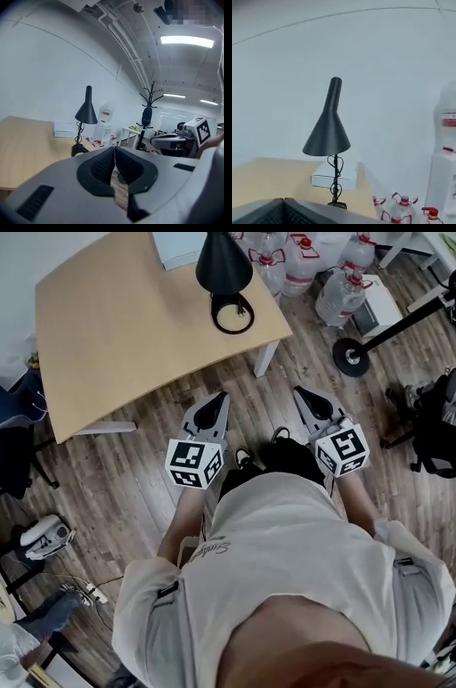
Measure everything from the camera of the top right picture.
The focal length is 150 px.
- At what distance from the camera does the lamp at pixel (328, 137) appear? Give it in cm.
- 41.7 centimetres.
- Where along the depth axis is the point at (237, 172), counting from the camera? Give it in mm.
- 808 millimetres.
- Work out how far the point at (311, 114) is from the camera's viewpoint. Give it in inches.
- 52.7 inches.
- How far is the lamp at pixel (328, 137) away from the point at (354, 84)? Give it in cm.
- 99.2 centimetres.
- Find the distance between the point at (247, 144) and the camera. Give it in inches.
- 52.1 inches.
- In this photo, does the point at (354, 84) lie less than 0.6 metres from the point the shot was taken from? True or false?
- False.
